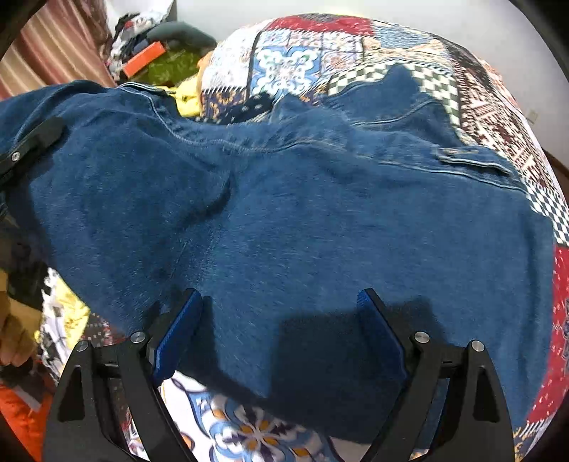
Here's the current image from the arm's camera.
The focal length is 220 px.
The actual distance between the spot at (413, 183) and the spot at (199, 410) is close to nine inches.
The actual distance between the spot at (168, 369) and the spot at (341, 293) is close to four inches.
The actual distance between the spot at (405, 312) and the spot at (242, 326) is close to four inches.
